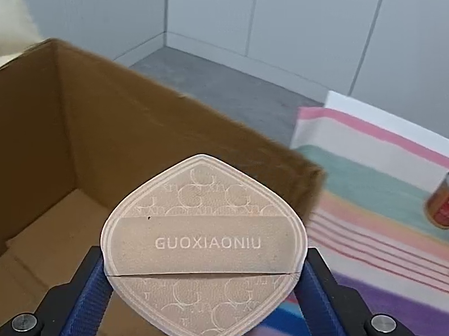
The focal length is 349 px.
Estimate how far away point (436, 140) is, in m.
0.541
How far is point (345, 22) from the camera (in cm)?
112.7
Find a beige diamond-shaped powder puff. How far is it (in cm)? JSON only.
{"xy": [203, 253], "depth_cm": 11.2}
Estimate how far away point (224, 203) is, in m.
0.121
